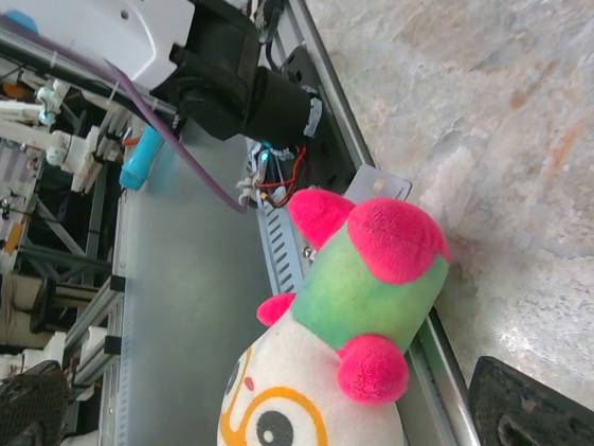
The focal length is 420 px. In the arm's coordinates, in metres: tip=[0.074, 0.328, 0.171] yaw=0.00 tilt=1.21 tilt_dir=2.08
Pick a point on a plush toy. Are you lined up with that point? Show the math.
Plush toy: pixel (340, 324)
Spot straight below the gripper: (564, 416)
Gap right in the image ≈ -0.067 m
Gap up in the image ≈ 0.046 m
Image right, in the arm's axes = (cos(yaw), sin(yaw)) = (cos(0.00), sin(0.00)) = (1.000, 0.000)
Image up, in the arm's axes = (-sin(yaw), cos(yaw)) = (0.000, 1.000)
Move = gap right × image right + gap up × image up = -0.067 × (1.000, 0.000) + 0.046 × (0.000, 1.000) = (-0.067, 0.046) m
Goal = tip + move = (0.074, 0.328) + (-0.067, 0.046) = (0.007, 0.374) m
Length of the move = √((-0.067)² + 0.046²) = 0.081 m
Lined up (within 0.02 m)? 0.081 ≥ 0.02, so no
